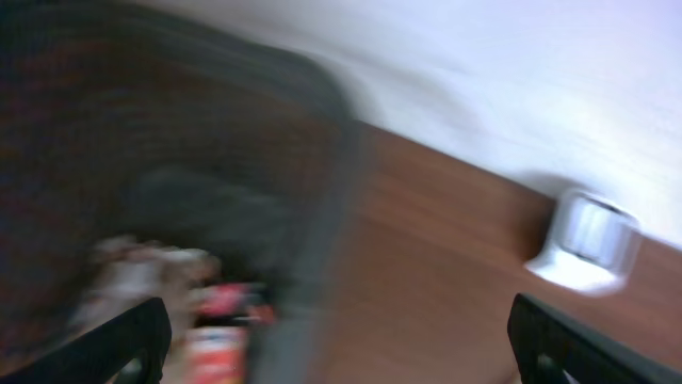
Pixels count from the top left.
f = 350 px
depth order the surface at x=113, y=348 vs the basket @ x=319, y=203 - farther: the basket @ x=319, y=203
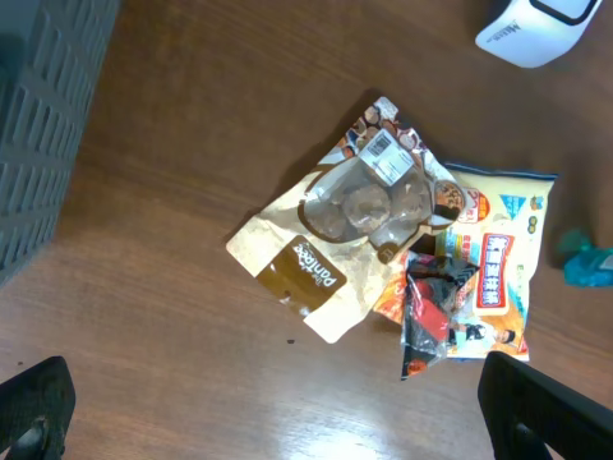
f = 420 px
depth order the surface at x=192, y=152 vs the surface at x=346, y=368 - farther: the surface at x=346, y=368
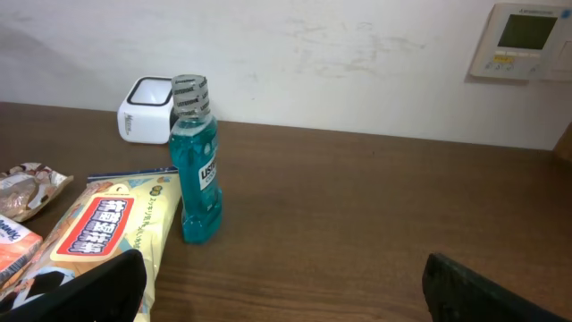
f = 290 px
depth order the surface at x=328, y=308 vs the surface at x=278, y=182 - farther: the surface at x=278, y=182
